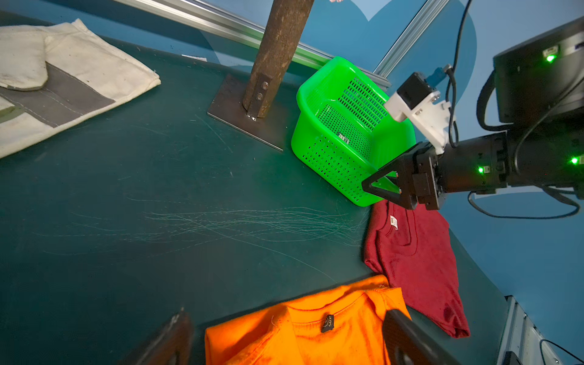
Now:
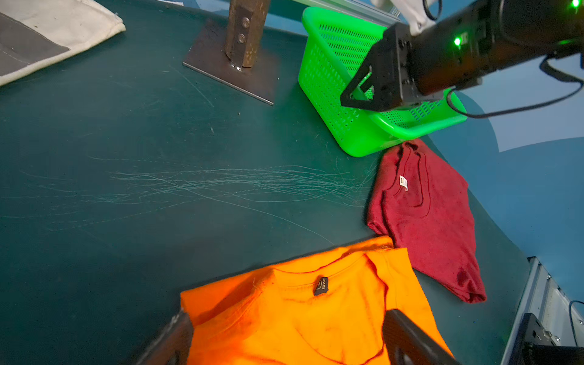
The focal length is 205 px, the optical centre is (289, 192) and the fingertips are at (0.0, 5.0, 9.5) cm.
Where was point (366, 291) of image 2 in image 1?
[367, 328]
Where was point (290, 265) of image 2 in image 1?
[300, 303]
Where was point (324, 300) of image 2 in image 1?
[330, 336]
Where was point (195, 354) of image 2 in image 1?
out of view
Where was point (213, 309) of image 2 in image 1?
[235, 345]
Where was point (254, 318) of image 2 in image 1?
[272, 354]
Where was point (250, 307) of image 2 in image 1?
[270, 343]
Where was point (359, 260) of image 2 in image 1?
[360, 299]
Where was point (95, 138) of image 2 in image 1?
[133, 180]
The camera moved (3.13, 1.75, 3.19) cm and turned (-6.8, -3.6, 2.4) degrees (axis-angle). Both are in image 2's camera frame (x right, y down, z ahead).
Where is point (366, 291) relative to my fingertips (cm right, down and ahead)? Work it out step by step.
In image 1: (367, 328)
Lens distortion: small
Corrected for the turn = (367, 328) rotated by (6.8, 3.6, -2.4) degrees = (381, 295)
Shift in x = 381 - 366 = 15 px
Pixels from centre = 381 - 289 = 92 px
Depth = (focal length × move right - pixels from centre × move ahead) / shift = (205 × 3.13 - 92 × 3.19) / 15 = (641.65 - 293.48) / 15 = 348.17 / 15 = 23.2 cm
Right of the camera ≈ 8.9 cm
Down from the camera ≈ 10.5 cm
Offset = (right, down, depth) - fingertips = (8.9, 10.5, 23.2) - (0.0, 5.0, 9.5) = (8.9, 5.5, 13.7) cm
Between the fingers? no
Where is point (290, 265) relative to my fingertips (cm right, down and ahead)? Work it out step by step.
In image 1: (300, 303)
Lens distortion: small
Corrected for the turn = (300, 303) rotated by (6.8, 3.6, -2.4) degrees = (316, 273)
Shift in x = 316 - 290 = 26 px
Pixels from centre = 316 - 289 = 27 px
Depth = (focal length × move right - pixels from centre × move ahead) / shift = (205 × 3.13 - 27 × 3.19) / 26 = (641.65 - 86.13) / 26 = 555.52 / 26 = 21.4 cm
Right of the camera ≈ 0.1 cm
Down from the camera ≈ 7.2 cm
Offset = (right, down, depth) - fingertips = (0.1, 7.2, 21.4) - (0.0, 5.0, 9.5) = (0.1, 2.2, 11.9) cm
Between the fingers? no
